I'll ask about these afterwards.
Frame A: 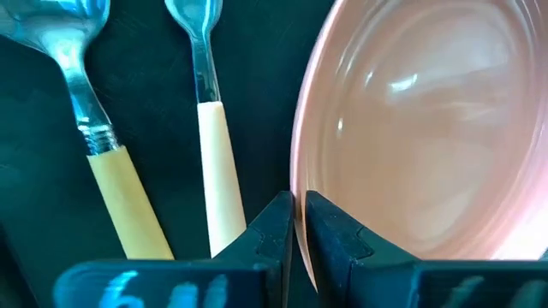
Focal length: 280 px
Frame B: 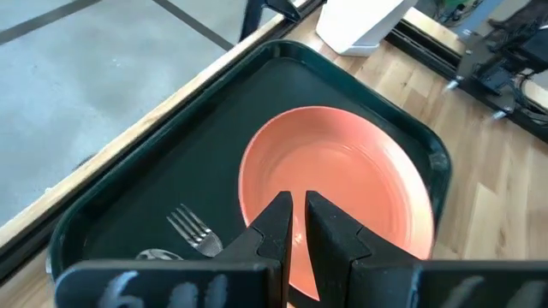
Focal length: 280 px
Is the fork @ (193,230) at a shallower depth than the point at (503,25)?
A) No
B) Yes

B

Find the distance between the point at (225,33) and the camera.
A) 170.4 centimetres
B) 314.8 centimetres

A

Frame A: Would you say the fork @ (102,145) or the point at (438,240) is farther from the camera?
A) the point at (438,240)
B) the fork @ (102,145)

A

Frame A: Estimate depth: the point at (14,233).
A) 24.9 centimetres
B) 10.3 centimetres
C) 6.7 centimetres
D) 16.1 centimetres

B

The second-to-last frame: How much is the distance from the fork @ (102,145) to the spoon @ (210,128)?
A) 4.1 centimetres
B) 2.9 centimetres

A

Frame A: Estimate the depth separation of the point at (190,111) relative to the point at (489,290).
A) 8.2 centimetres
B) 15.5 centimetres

A

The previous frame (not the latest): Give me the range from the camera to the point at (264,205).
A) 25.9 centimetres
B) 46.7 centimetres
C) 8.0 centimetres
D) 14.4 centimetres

D

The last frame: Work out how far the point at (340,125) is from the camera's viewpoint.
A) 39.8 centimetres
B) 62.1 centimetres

A

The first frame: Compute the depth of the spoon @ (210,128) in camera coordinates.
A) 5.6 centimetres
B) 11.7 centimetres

B

